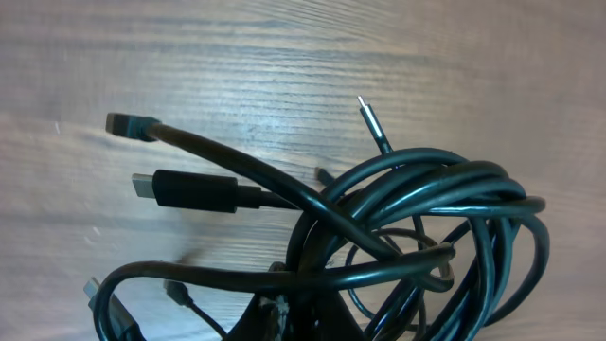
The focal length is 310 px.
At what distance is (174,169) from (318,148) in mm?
132

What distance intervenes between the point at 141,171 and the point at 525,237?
0.425 m

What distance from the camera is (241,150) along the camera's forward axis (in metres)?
0.281

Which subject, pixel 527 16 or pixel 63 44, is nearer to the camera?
pixel 63 44

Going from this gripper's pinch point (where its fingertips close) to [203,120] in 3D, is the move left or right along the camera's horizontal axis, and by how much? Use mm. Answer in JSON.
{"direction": "left", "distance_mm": 88}

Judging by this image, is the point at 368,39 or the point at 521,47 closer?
the point at 368,39

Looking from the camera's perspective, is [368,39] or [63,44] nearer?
[63,44]

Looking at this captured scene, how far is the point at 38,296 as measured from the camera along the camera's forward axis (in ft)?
0.806

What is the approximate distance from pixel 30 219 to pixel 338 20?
0.318 meters

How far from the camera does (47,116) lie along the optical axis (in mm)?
243

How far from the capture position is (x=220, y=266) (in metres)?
0.280

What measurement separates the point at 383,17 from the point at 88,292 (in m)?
0.361

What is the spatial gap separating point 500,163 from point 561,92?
12.7 centimetres

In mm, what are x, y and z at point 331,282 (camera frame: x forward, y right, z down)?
(74, 7, 27)

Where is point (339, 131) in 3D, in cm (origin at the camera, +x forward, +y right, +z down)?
(30.4, 3.5, -3.9)

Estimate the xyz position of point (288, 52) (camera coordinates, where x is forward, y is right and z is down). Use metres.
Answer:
(0.289, -0.015, -0.111)

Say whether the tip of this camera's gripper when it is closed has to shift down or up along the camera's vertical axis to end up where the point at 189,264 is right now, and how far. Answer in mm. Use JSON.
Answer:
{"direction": "down", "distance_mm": 50}

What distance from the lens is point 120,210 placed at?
25.8cm

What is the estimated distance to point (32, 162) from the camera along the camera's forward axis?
0.242 meters

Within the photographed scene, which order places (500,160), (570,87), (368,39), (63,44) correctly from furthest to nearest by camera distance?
(570,87), (500,160), (368,39), (63,44)

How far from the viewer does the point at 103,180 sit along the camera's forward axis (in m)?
0.254

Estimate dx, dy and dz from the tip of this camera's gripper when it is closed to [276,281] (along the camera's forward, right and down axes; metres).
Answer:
(-0.019, -0.006, -0.006)

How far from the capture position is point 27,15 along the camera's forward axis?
23.8cm

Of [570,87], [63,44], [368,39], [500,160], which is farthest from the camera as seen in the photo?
[570,87]

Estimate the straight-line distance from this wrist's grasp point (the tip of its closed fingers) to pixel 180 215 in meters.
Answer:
0.205

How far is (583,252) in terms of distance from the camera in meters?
0.391

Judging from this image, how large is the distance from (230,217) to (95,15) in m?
0.201
